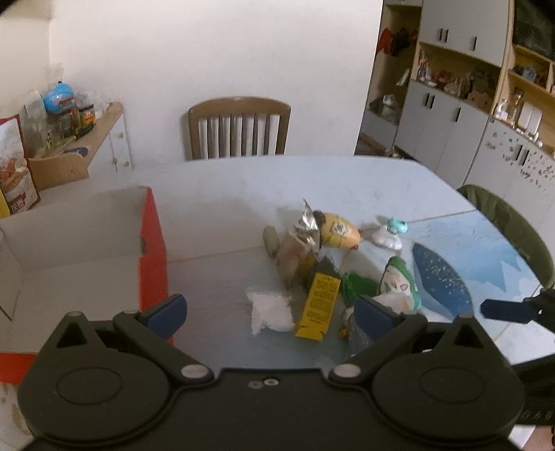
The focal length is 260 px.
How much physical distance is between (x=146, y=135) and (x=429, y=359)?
1267 mm

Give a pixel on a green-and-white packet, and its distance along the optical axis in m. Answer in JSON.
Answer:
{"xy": [399, 288], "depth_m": 0.291}

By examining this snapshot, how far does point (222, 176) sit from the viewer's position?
52.8 cm

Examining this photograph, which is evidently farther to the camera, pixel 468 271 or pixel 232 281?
pixel 468 271

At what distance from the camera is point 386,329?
9.5 cm

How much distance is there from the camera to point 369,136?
2823 millimetres

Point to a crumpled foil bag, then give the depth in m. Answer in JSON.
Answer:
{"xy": [300, 250], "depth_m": 0.283}

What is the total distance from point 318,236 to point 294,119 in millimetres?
1102

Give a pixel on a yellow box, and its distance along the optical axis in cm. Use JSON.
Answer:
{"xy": [319, 309], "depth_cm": 27.2}

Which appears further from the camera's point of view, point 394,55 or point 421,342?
point 394,55

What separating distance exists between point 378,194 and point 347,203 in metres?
0.10

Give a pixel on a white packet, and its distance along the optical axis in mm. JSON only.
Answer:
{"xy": [271, 313], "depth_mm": 303}

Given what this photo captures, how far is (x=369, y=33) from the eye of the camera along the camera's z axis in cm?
98.5

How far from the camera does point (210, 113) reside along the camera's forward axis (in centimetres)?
96.5

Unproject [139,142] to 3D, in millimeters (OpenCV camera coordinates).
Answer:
(-625, -444, 1042)

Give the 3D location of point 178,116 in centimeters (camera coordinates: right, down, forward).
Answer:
(-43.1, -54.9, 103.7)

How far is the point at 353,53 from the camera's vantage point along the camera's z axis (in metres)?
1.06

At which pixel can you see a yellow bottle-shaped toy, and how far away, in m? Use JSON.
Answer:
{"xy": [339, 235], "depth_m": 0.366}

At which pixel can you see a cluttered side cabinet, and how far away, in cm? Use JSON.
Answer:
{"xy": [80, 139], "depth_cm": 62.0}

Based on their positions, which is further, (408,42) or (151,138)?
(408,42)

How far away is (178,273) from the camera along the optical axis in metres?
0.33

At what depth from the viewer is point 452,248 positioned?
0.43 meters

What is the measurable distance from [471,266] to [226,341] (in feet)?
1.50
